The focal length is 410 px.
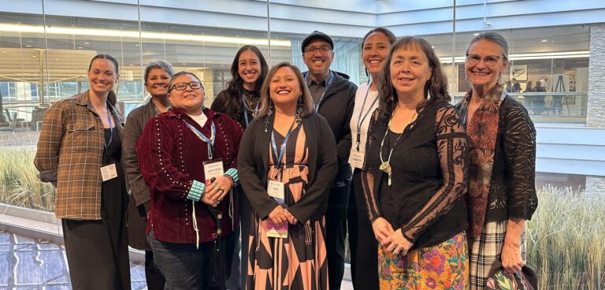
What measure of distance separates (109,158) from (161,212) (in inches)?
27.2

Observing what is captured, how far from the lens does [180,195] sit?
203cm

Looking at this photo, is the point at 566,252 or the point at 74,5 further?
the point at 74,5

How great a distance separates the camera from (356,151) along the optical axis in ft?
7.22

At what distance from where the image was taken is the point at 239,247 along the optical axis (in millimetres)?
2814

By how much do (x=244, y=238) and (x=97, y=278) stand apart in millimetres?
963

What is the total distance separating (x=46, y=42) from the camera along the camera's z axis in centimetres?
488

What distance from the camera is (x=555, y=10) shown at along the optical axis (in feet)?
8.78

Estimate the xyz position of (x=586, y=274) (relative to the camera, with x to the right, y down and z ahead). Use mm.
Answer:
(1908, 871, 2775)

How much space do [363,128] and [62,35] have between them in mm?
4295

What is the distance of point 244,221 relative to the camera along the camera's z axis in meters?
2.58

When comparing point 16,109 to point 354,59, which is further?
point 16,109

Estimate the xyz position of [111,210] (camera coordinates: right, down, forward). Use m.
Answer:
(-1.20, 0.41, 2.59)

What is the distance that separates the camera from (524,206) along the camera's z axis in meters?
1.66

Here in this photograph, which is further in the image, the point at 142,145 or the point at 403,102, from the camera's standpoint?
the point at 142,145

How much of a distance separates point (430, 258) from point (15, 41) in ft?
18.6

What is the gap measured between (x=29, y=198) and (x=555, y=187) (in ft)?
19.4

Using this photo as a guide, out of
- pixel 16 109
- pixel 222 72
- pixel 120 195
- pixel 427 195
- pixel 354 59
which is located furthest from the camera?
pixel 16 109

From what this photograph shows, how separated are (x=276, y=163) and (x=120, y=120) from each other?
4.20 ft

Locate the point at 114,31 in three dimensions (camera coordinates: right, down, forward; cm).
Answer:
(-217, -131, 477)

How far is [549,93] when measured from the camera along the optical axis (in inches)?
106

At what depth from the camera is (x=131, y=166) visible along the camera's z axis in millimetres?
2367

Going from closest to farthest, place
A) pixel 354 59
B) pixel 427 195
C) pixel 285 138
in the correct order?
pixel 427 195, pixel 285 138, pixel 354 59
